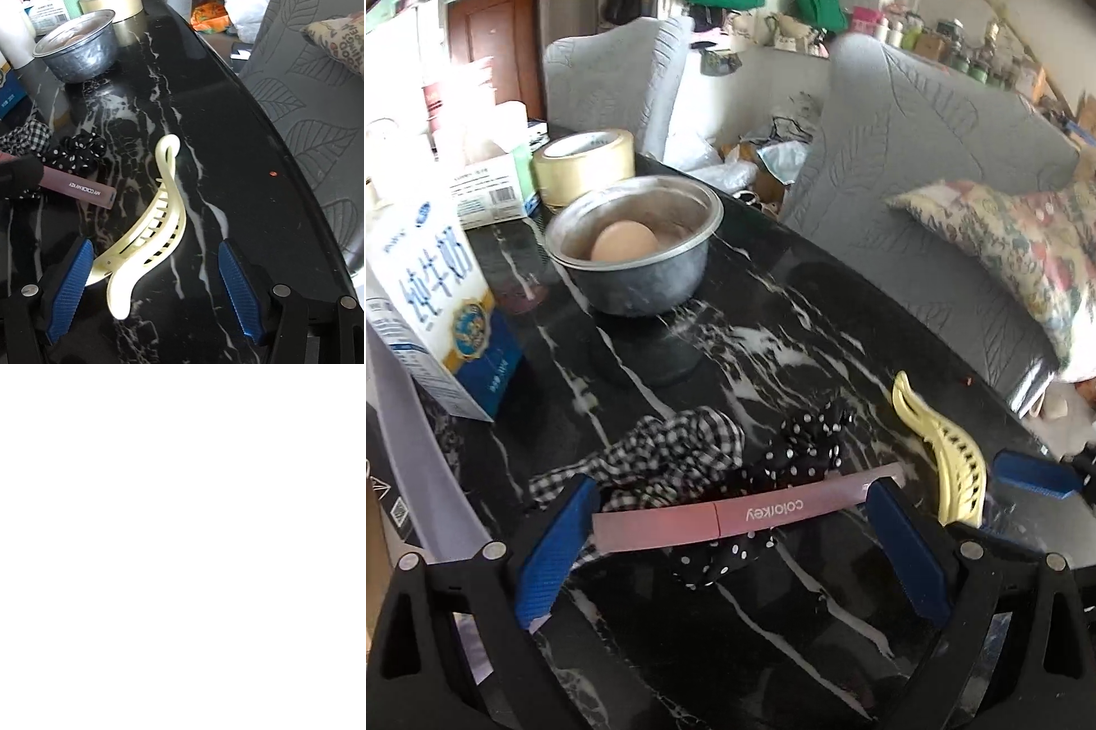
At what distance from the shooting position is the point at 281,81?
0.328 metres

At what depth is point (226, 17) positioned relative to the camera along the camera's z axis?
148.3cm

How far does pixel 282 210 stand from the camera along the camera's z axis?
141mm

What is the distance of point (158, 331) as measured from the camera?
112 mm

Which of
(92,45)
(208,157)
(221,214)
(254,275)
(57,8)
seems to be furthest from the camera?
(57,8)

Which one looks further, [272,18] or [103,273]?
[272,18]

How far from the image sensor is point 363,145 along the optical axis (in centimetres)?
22.2

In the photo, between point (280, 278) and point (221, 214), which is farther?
point (221, 214)

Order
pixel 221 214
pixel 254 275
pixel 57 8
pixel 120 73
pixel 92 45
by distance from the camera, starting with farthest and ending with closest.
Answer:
pixel 57 8, pixel 120 73, pixel 92 45, pixel 221 214, pixel 254 275

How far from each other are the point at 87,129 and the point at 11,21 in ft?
0.830

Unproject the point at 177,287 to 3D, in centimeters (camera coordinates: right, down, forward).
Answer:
(-0.2, 5.7, 12.4)

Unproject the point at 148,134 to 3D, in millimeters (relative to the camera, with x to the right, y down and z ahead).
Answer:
(-26, -36, 182)

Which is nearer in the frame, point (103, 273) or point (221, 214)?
point (103, 273)

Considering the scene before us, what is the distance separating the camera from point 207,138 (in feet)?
0.573

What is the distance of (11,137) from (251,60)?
1.270 ft

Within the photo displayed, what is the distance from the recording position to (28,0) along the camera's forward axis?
1.001 feet

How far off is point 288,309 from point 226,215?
0.081 m

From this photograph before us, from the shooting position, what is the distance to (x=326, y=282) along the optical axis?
11.5cm

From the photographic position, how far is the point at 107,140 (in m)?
0.184

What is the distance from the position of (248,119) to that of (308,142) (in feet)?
0.551

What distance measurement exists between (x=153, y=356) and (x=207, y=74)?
0.746ft

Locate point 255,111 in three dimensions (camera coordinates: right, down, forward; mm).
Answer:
(60, -56, 185)

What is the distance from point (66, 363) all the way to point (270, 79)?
1.381 feet
